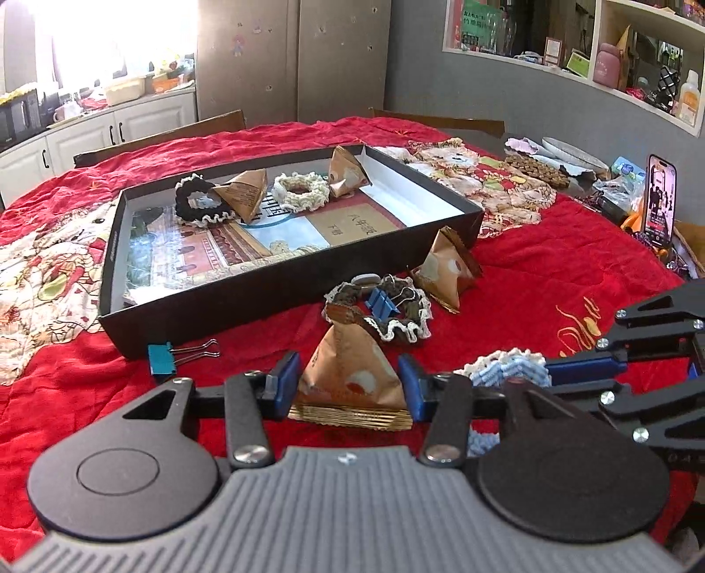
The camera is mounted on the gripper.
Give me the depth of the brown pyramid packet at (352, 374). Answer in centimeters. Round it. Approximately 13 centimeters.
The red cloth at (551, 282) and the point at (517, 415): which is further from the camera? The red cloth at (551, 282).
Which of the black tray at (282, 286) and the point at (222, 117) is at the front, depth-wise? The black tray at (282, 286).
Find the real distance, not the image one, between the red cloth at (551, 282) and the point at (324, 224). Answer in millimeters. Approximately 227 millimeters.
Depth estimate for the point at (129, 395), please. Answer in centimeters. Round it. Approximately 16 centimeters.
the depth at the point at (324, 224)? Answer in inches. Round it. Approximately 12 inches.
